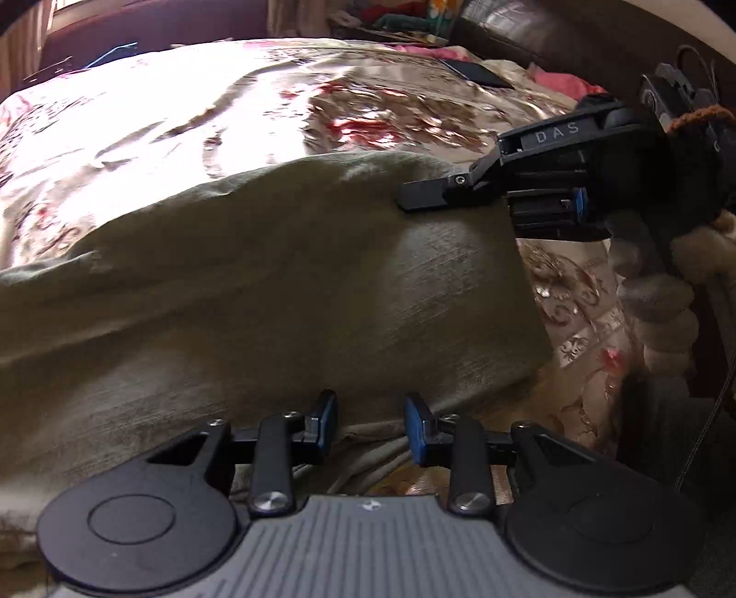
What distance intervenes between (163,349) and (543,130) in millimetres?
182

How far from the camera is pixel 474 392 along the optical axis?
154mm

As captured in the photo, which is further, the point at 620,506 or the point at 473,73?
the point at 473,73

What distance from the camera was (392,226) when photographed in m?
0.16

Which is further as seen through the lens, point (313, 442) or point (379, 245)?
point (379, 245)

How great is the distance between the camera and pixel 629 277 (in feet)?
0.39

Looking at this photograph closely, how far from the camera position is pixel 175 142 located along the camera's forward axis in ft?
0.92

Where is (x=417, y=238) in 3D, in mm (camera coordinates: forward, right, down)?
(162, 24, -39)

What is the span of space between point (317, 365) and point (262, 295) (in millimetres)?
39

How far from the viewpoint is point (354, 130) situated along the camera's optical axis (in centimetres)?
33.9

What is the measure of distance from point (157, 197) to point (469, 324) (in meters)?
0.24

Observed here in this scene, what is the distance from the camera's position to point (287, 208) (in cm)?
15.1

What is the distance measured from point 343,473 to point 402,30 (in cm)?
194.6

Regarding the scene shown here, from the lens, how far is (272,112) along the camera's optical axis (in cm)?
34.9

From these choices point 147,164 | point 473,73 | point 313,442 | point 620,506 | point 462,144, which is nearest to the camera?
point 620,506

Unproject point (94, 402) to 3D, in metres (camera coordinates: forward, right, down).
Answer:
(0.112, -0.121, 0.037)

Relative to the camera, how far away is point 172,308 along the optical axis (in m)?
0.14

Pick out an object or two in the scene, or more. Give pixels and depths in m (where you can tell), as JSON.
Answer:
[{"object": "dark headboard", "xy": [574, 32]}, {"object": "dark flat phone", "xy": [478, 74], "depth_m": 0.812}, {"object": "floral bedspread", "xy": [229, 101], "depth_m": 0.370}]
